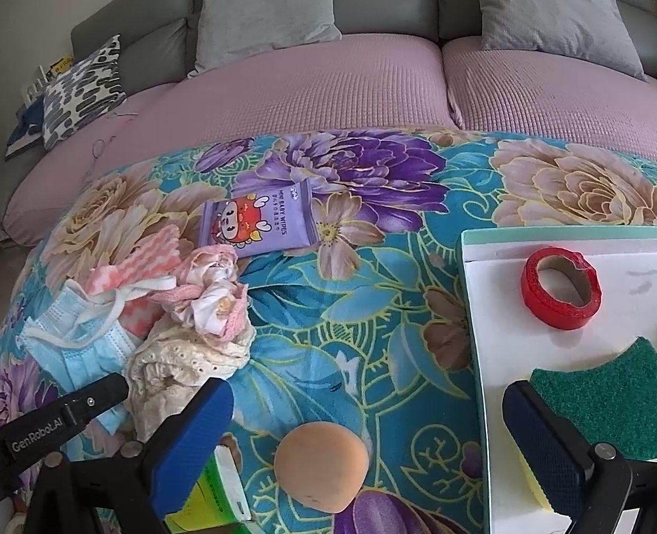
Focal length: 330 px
(1) Given 0.04 m, is the surface at (606, 440) nearer the camera than that?
Solution: no
(2) From the camera, how far is the surface at (236, 325)?
Solution: 0.181 m
(3) Can you tell how far the surface at (464, 416) is from the camera?
Solution: 0.152 m
(4) Please tell me the depth of the surface at (493, 79) as seen from the camera.
Solution: 0.403 m
